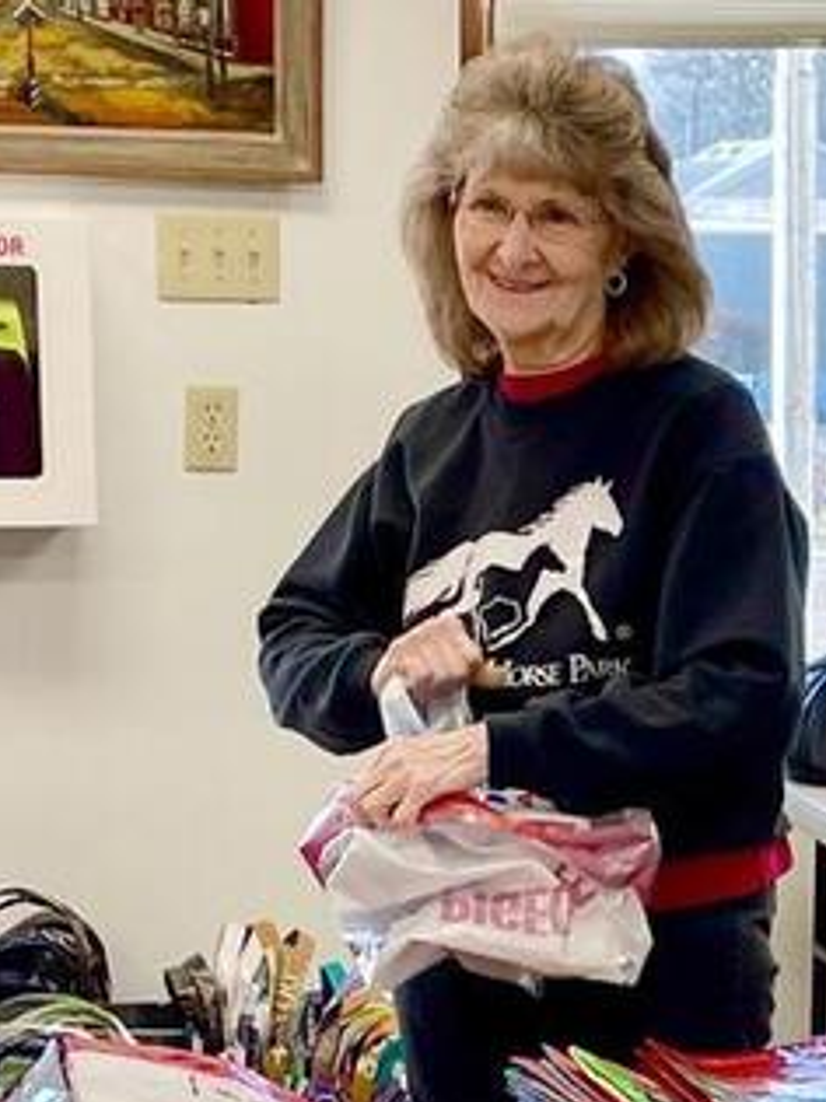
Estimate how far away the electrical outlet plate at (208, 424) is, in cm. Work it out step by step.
Edges: (212, 385), (210, 474)
Physical span: about 11.4 cm
Span in the image = sqrt((212 - 210)^2 + (474 - 385)^2) = 89 px
Focal length: about 2290 px
Depth = focal length * physical span / span in the image = 2290 * 11.4 / 89 = 293.3 cm
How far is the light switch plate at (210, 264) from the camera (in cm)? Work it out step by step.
Edges: (155, 257), (280, 257)
Physical span: about 15.9 cm
Span in the image = 280 - 155 = 125 px
Depth = focal length * physical span / span in the image = 2290 * 15.9 / 125 = 291.3 cm
